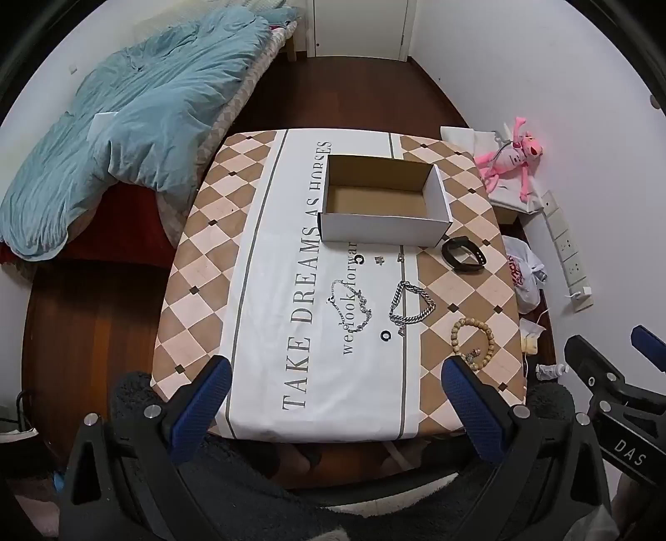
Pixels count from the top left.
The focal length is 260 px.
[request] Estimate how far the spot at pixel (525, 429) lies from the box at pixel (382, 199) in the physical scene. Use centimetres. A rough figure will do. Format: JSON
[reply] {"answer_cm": 41}
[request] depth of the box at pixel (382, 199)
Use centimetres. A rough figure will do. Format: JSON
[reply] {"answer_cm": 41}
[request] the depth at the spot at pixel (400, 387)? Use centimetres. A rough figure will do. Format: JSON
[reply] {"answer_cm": 30}
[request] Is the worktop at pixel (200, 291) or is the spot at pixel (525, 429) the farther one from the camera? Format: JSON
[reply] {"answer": "worktop at pixel (200, 291)"}
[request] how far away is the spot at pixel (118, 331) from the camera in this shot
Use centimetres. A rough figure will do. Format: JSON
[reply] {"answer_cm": 75}
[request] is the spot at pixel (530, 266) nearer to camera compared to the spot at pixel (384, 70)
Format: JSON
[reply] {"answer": true}
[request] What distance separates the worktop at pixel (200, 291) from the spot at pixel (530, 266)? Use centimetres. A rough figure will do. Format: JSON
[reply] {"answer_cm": 93}
